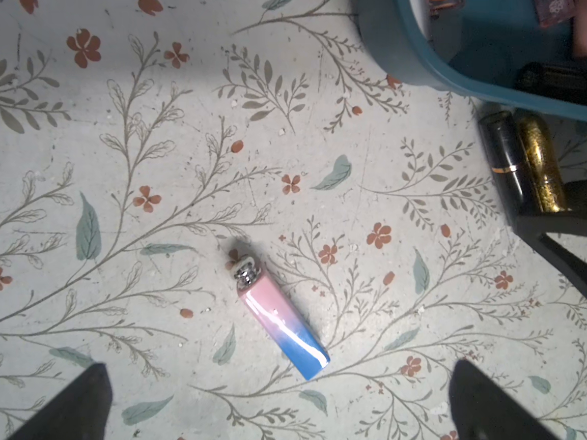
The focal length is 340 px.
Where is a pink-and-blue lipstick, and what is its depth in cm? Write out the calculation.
Pixel: (269, 304)
Edges: (236, 264), (320, 369)
Size in the image = √((320 - 236)² + (369 - 264)²) = 134 px
Real size ≈ 8.0 cm
Distance from the camera = focal length · real size / size in the image = 340 · 8.0 / 134 = 20.3 cm
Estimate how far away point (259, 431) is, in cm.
22.9
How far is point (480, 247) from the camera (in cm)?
23.8
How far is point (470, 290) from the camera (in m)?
0.24
